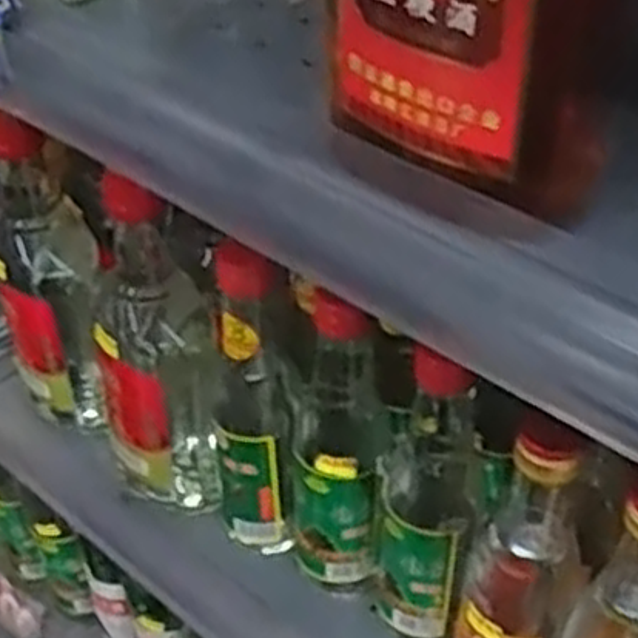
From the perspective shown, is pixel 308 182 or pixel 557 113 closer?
pixel 557 113

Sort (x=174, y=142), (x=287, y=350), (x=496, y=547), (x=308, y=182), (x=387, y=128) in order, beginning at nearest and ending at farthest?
1. (x=387, y=128)
2. (x=308, y=182)
3. (x=174, y=142)
4. (x=496, y=547)
5. (x=287, y=350)

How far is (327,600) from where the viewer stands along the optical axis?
63.9cm

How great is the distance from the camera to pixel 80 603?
99.1 cm

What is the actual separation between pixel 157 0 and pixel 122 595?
1.873 ft

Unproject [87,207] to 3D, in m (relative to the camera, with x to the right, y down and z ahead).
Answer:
(-0.148, -0.071, 0.694)

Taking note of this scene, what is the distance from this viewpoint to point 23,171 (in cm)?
62.5

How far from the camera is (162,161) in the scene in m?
0.412

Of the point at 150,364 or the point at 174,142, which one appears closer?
the point at 174,142

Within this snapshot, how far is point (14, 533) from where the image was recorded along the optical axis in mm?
992

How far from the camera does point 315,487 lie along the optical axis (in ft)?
1.900

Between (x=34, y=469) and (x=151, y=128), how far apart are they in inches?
16.44

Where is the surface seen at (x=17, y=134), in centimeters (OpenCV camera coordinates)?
(-16.8, -10.2, 60.7)

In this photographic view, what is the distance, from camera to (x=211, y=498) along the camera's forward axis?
66.8 centimetres

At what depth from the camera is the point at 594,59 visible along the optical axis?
295 mm

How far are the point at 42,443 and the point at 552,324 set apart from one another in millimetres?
521

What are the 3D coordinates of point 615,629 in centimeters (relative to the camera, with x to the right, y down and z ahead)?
(12.8, 13.4, 45.9)

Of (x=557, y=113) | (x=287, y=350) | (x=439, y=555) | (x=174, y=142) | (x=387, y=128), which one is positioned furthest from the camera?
(x=287, y=350)

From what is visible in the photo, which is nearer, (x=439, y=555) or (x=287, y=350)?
(x=439, y=555)

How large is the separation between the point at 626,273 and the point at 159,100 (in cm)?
19.9

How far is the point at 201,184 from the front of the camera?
39.9cm

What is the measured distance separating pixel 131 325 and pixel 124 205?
8.2 cm

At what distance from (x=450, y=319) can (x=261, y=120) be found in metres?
0.111
